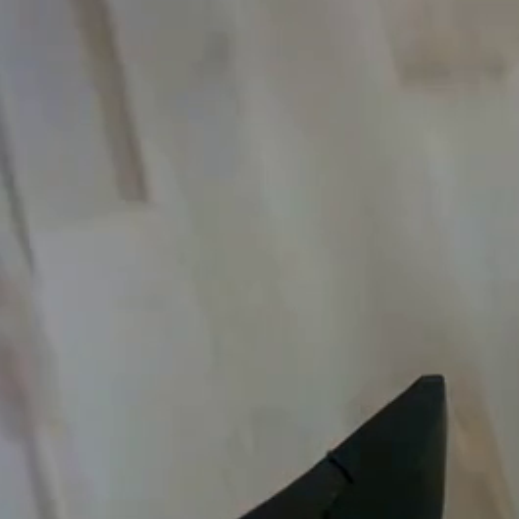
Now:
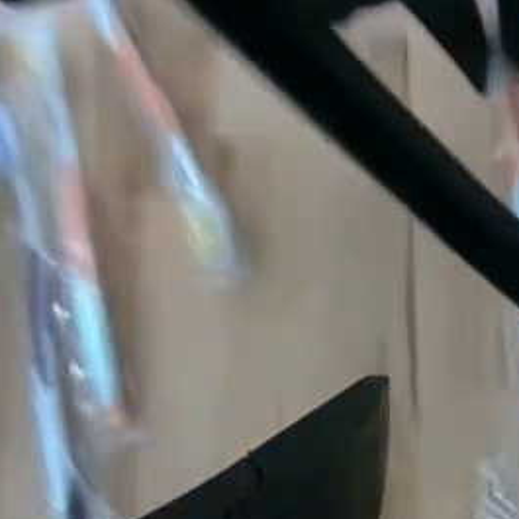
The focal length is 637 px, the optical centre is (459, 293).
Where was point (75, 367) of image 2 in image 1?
out of view
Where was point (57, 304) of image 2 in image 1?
out of view
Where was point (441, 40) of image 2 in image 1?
moved
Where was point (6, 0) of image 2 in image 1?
moved
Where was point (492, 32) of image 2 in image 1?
out of view
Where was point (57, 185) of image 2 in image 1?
out of view
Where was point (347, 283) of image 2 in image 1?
out of view
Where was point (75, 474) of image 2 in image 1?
out of view
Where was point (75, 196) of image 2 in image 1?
out of view
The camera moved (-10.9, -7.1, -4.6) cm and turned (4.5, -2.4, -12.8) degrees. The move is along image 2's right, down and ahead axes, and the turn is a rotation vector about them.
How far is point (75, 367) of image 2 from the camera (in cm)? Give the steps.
Same point in image 1: out of view, so can't triangulate
Estimated depth ≈ 26.4 cm
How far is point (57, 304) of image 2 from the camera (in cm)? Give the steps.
Same point in image 1: out of view, so can't triangulate
Estimated depth ≈ 26.7 cm
